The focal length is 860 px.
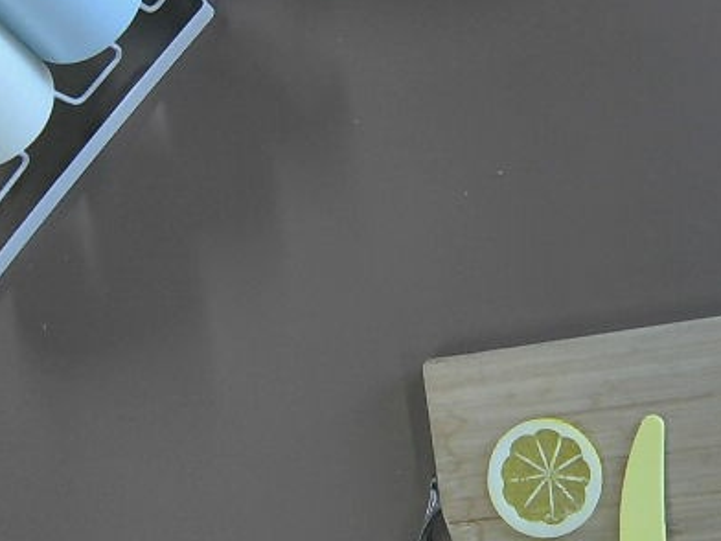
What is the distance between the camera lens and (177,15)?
536 mm

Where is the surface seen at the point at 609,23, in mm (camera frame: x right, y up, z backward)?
(143, 142, -481)

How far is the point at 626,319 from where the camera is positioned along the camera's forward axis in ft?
1.50

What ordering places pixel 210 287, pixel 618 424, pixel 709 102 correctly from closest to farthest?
pixel 618 424, pixel 709 102, pixel 210 287

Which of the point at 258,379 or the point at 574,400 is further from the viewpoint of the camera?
the point at 258,379

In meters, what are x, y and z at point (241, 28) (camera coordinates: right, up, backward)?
(-0.073, 0.150, -0.531)

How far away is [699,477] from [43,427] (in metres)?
0.37

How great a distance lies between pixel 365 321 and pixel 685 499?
0.19 metres

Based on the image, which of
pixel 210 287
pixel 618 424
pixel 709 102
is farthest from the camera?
pixel 210 287

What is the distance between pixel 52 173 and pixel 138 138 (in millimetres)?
59

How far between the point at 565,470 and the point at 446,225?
149 millimetres

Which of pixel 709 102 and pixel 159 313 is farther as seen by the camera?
pixel 159 313

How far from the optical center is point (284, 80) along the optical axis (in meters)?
0.52

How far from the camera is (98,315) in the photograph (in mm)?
526

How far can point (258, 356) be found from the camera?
1.640ft

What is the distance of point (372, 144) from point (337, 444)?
0.570ft

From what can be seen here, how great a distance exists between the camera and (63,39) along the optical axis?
0.44m

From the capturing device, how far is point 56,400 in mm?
524

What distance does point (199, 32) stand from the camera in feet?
1.76

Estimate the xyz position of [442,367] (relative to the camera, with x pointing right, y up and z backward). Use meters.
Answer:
(0.044, -0.052, -0.460)

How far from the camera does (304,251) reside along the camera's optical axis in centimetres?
50.3

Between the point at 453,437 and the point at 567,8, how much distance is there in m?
0.25

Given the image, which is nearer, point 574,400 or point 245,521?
point 574,400
